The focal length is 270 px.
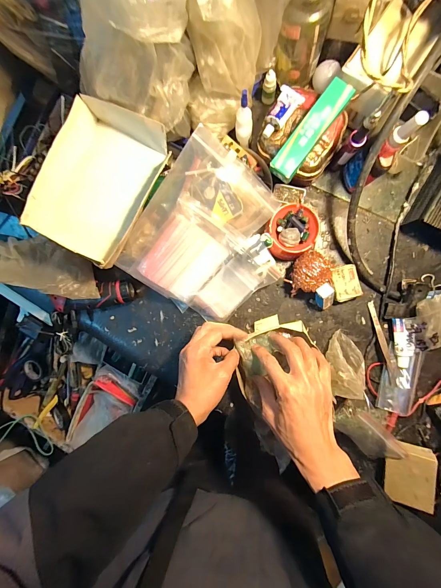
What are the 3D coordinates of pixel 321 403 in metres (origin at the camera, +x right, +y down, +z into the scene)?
(0.130, 0.142, 0.352)

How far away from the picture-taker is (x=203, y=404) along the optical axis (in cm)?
36.7

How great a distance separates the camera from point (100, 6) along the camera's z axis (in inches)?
9.75

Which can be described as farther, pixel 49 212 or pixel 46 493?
pixel 49 212

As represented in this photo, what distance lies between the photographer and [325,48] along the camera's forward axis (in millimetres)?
405

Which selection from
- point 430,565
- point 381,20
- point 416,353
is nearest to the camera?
point 430,565

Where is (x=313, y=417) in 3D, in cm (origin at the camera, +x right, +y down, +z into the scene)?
(11.7, 15.5, 34.3)

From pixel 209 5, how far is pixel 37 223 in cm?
31.7

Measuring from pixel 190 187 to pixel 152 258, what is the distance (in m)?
0.133

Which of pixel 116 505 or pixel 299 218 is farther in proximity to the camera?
pixel 299 218

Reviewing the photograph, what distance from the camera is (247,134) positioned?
0.418 meters

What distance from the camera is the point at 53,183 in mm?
374

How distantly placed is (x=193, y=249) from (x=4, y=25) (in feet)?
1.259

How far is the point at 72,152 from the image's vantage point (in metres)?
0.380

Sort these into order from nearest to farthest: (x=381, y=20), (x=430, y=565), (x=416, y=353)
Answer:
(x=430, y=565) → (x=381, y=20) → (x=416, y=353)

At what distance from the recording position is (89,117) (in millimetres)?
375

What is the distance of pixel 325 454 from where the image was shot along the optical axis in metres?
0.331

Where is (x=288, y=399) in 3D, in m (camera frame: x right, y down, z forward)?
(0.086, 0.135, 0.348)

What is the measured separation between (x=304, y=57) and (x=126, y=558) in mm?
744

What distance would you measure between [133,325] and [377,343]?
16.94 inches

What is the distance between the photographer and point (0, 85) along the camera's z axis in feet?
1.497

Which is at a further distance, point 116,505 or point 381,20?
point 381,20

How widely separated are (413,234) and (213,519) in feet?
1.799
